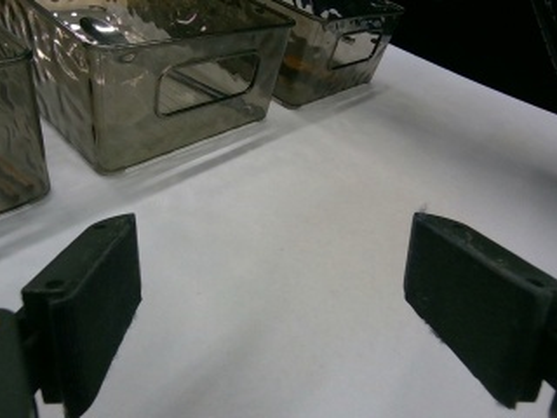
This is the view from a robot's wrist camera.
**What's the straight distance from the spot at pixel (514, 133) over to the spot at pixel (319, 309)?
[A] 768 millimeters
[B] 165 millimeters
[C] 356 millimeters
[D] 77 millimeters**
[C]

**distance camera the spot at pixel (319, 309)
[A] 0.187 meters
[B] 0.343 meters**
[A]

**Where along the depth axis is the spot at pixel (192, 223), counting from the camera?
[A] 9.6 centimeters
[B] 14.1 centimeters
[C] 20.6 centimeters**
[C]

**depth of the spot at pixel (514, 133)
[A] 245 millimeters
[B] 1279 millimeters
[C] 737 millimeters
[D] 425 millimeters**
[D]

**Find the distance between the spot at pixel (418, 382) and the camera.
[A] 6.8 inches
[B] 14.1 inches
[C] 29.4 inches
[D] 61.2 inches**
[A]

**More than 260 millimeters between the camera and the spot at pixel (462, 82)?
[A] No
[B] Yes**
[B]

